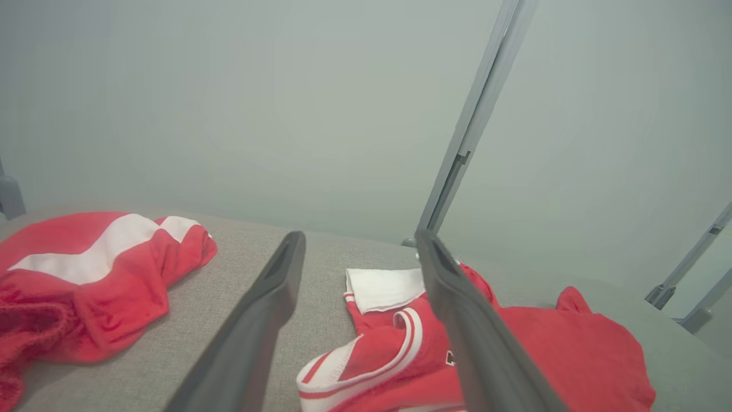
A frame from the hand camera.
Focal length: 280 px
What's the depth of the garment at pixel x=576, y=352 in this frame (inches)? 11.1 in
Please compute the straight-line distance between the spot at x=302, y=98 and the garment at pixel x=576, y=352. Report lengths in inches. 23.5 in
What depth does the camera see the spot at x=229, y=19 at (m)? 0.494 m
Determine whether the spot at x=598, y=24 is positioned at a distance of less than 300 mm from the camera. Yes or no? no
